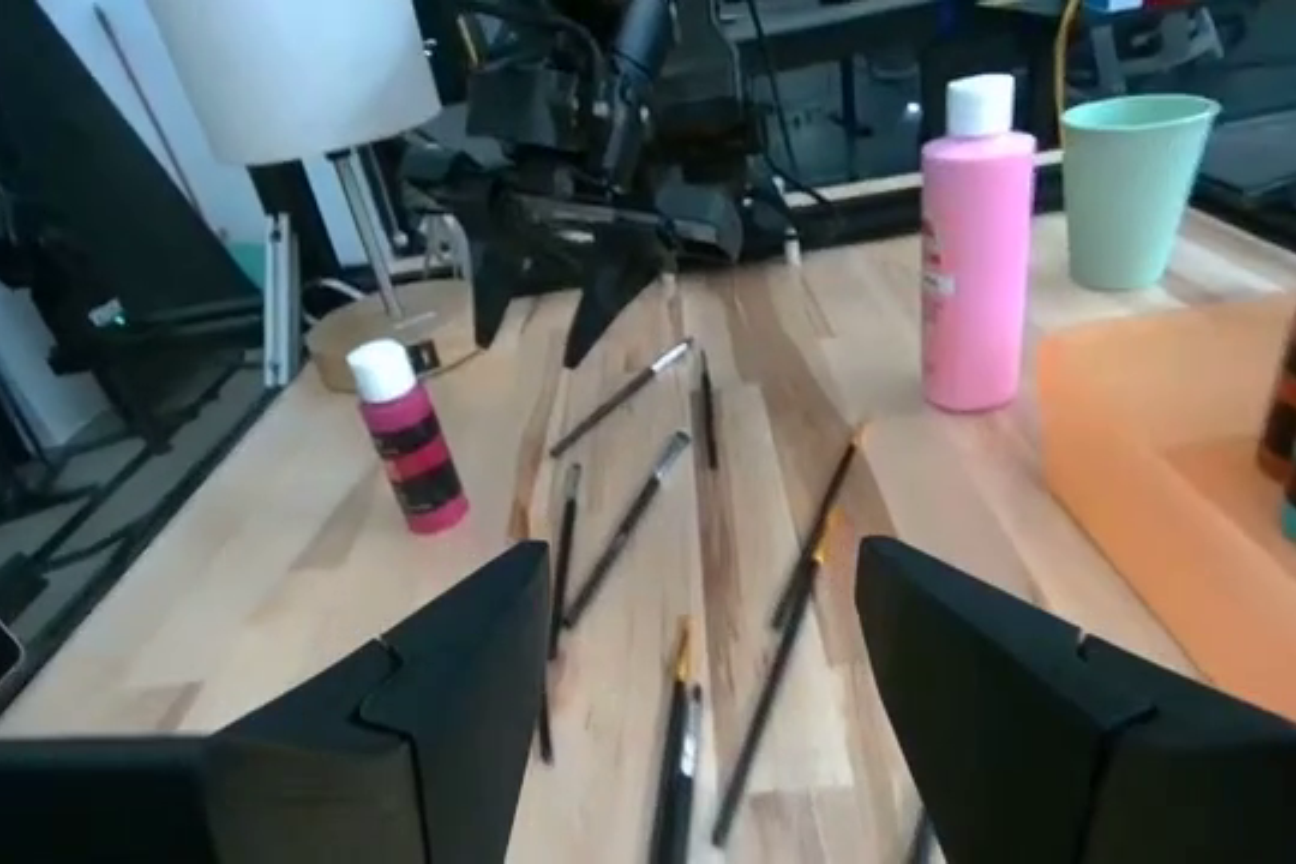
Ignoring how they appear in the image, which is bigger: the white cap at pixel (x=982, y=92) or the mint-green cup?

the mint-green cup

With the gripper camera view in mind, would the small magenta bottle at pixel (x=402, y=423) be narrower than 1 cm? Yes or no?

no

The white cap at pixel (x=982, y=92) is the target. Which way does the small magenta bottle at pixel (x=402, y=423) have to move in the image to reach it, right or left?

right

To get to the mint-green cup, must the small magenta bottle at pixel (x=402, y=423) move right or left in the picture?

right

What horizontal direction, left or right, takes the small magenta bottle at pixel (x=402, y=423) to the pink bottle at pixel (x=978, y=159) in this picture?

right

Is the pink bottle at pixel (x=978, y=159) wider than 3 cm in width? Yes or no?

yes

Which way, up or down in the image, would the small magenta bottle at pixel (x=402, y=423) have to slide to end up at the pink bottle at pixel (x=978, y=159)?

up

